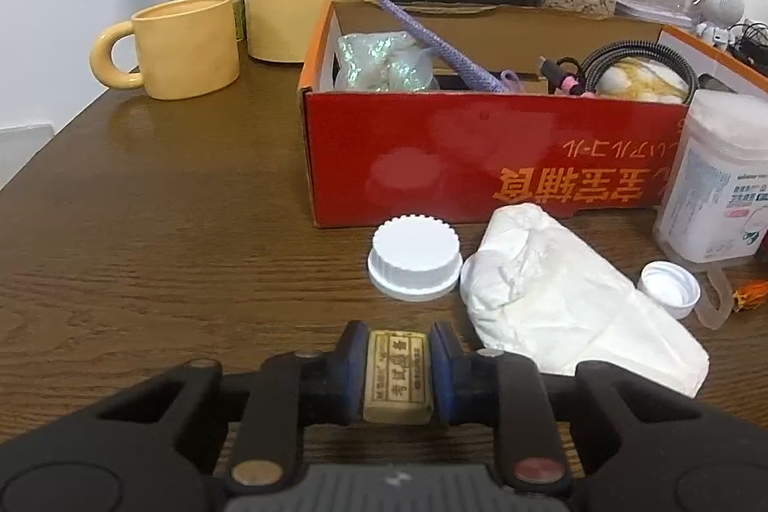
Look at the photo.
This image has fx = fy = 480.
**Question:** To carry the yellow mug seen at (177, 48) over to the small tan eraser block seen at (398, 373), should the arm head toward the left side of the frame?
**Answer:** no

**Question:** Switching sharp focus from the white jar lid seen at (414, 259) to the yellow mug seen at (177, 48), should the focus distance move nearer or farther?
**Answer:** farther

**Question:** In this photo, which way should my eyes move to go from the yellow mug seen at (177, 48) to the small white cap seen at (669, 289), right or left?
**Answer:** right

